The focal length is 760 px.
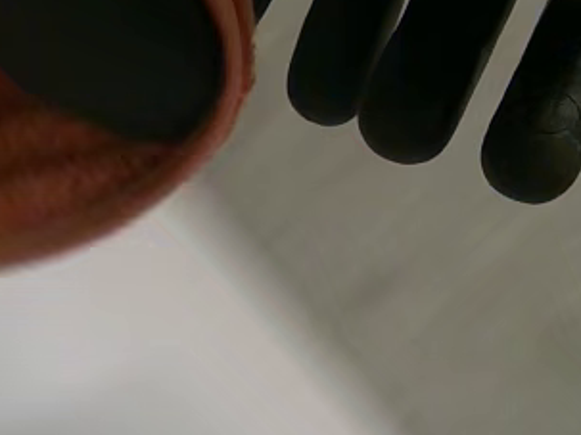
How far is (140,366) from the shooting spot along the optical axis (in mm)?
449

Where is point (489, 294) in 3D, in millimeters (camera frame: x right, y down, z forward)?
(147, 56, 559)

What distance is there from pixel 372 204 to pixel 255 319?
0.419 ft

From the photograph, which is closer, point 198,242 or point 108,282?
point 108,282

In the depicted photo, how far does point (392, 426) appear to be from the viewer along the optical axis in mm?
596

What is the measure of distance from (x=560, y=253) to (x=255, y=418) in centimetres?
24.2

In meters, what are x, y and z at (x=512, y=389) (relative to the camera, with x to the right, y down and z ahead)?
(0.163, 0.126, 0.557)

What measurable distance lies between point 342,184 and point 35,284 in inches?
10.15

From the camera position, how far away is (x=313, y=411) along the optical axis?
556 millimetres

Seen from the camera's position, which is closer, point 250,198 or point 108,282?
point 108,282

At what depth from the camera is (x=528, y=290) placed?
0.55 meters

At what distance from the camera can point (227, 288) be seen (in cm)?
59.6

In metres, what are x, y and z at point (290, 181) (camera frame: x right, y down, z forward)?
(0.000, -0.030, 0.616)

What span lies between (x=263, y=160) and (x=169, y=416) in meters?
0.25

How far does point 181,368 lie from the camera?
1.562 ft

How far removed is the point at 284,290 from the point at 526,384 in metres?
0.20

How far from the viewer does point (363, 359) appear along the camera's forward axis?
1.974ft

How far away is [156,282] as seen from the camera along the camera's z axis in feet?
1.73

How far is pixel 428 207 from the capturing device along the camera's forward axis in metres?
0.57

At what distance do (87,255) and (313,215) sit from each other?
0.637ft
